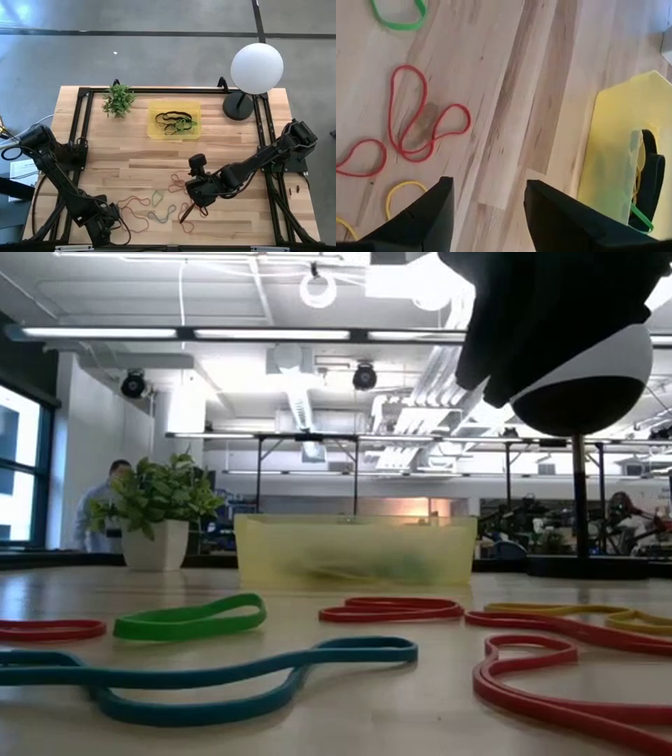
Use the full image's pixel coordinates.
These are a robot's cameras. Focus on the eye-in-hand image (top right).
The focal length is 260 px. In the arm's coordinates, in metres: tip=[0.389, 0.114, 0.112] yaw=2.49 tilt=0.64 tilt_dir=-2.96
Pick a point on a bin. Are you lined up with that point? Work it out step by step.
Bin: pixel (621, 135)
Spot straight below the gripper: (417, 175)
Error right in the image ≈ 0.225 m
Error up in the image ≈ 0.046 m
Image right, in the arm's axes = (cos(yaw), sin(yaw)) = (cos(2.49), sin(2.49)) = (-0.795, 0.606)
Image up, in the arm's axes = (-sin(yaw), cos(yaw)) = (-0.606, -0.795)
Move = error right × image right + error up × image up = 0.225 × (-0.795, 0.606) + 0.046 × (-0.606, -0.795) = (-0.207, 0.100) m
Goal = tip + move = (0.389, 0.114) + (-0.207, 0.100) = (0.182, 0.214) m
Distance to move = √((-0.207)² + 0.100²) = 0.230 m
Lined up (within 0.02 m)? 0.230 ≥ 0.02, so no
